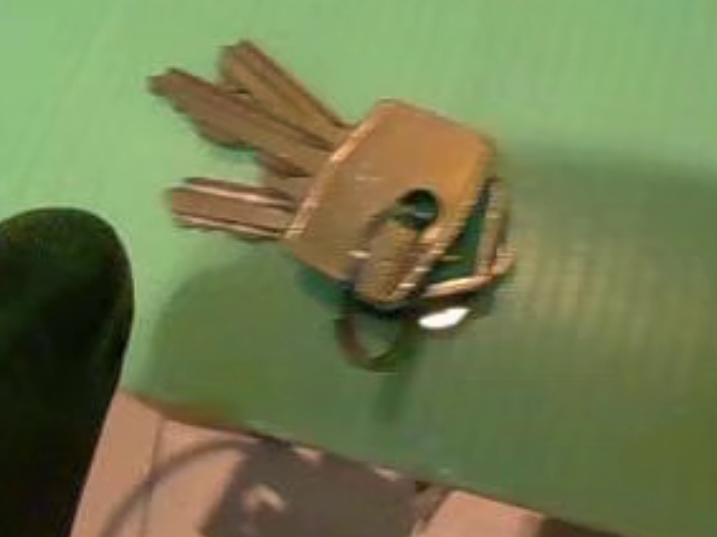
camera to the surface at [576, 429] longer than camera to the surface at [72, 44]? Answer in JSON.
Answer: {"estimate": false}
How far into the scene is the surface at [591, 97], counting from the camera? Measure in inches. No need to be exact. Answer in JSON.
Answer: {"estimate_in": 5}
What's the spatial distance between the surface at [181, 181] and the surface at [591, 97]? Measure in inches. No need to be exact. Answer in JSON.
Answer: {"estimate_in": 2}
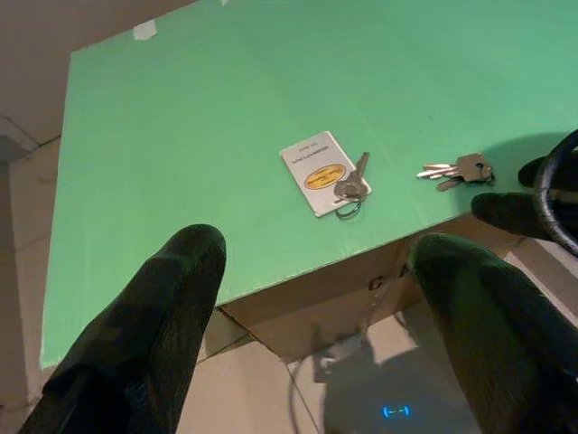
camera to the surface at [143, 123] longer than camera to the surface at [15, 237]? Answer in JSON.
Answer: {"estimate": false}
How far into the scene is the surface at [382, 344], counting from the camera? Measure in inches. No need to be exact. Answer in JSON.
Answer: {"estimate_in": 29}
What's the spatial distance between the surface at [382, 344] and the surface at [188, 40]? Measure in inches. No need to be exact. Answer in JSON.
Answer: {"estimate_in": 25}
